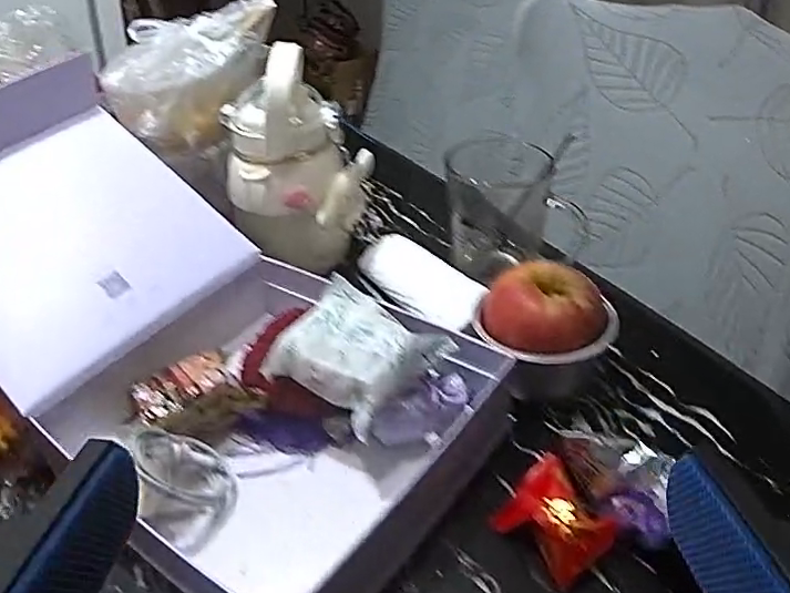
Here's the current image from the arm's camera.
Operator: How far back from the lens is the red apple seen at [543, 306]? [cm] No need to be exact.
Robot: 42
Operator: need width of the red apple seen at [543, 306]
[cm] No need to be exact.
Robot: 8
